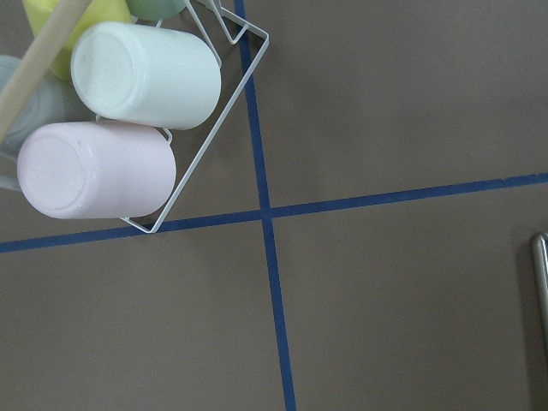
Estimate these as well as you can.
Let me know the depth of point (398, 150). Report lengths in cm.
39 centimetres

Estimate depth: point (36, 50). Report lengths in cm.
22 centimetres

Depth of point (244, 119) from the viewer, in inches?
16 inches

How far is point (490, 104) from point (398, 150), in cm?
10 centimetres

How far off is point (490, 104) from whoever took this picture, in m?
0.39 metres

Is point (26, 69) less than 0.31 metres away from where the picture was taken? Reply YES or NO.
YES

